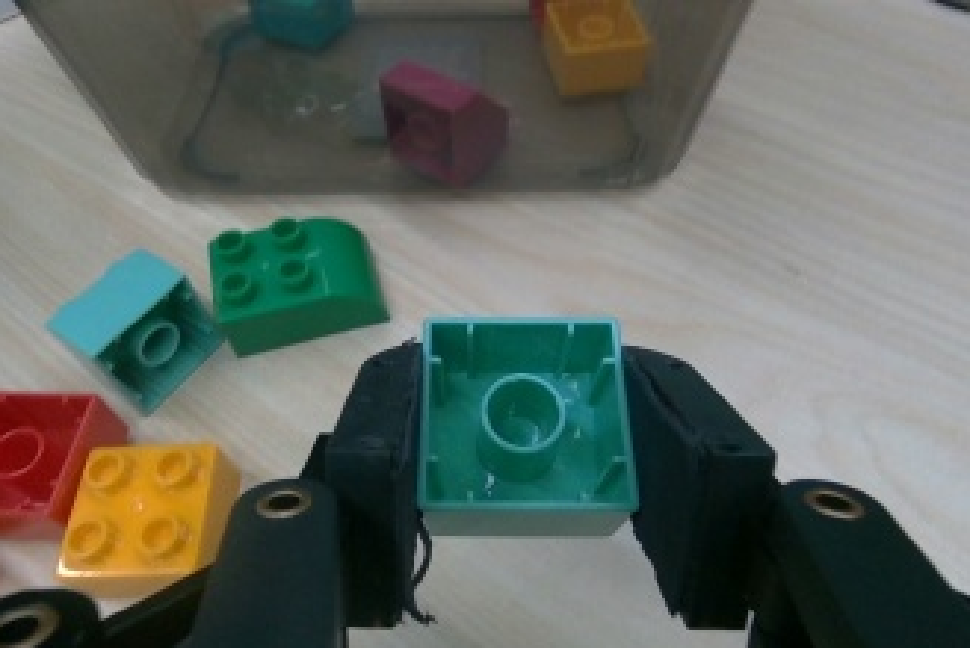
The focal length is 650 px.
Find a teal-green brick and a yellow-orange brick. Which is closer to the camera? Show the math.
Teal-green brick: at (294, 285), depth: about 18.0 cm
Yellow-orange brick: at (155, 495), depth: about 15.0 cm
Comparison: 15.0 < 18.0
Answer: yellow-orange brick
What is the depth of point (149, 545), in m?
0.143
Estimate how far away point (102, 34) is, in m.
0.171
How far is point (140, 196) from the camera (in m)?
0.233
